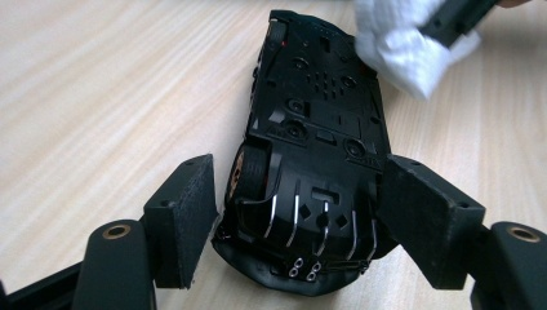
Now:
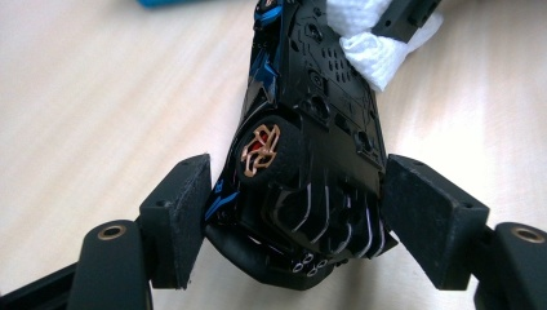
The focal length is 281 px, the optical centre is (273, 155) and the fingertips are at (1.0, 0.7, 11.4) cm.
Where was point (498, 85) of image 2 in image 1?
[491, 122]
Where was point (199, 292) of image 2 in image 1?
[204, 294]
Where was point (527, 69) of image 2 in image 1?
[514, 110]
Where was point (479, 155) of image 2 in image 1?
[475, 180]
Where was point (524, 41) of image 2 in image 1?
[510, 88]
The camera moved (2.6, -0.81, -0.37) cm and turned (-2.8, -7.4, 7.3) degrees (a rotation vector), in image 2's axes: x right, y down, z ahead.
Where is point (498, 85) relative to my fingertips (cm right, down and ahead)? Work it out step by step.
Same point in image 1: (491, 122)
Lens distortion: small
Corrected for the turn = (491, 122) rotated by (2.8, 7.4, -7.3) degrees = (551, 69)
Shift in x = 551 - 498 = 53 px
Pixels from centre = 551 - 273 = 278 px
Depth = (focal length * move right - pixels from centre * move ahead) / shift = (281 * 2.6 - 278 * (-0.37)) / 53 = (730.6 - (-102.86)) / 53 = 833.46 / 53 = 15.7 cm
Right of the camera = (x - centre x) * depth / focal length = (498 - 273) * 15.7 / 281 = 12.6 cm
Down from the camera = (y - centre y) * depth / focal length = (85 - 155) * 15.7 / 281 = -3.9 cm
From the fingertips = (right, down, depth) - fingertips = (12.6, -3.9, 15.7) - (1.0, 0.7, 11.4) = (11.6, -4.6, 4.3) cm
Would the fingertips close on that exact spot? no
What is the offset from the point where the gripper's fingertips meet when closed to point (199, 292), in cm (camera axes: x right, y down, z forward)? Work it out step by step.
Same point in image 1: (204, 294)
Lens distortion: small
Corrected for the turn = (204, 294) rotated by (2.8, 7.4, -7.3) degrees = (259, 280)
Shift in x = 259 - 199 = 60 px
Pixels from centre = 259 - 273 = -14 px
Depth = (focal length * move right - pixels from centre * move ahead) / shift = (281 * 2.6 - (-14) * (-0.37)) / 60 = (730.6 - 5.18) / 60 = 725.42 / 60 = 12.1 cm
Right of the camera = (x - centre x) * depth / focal length = (199 - 273) * 12.1 / 281 = -3.2 cm
Down from the camera = (y - centre y) * depth / focal length = (292 - 155) * 12.1 / 281 = 5.9 cm
From the fingertips = (right, down, depth) - fingertips = (-3.2, 5.9, 12.1) - (1.0, 0.7, 11.4) = (-4.2, 5.2, 0.7) cm
Would the fingertips close on that exact spot? no
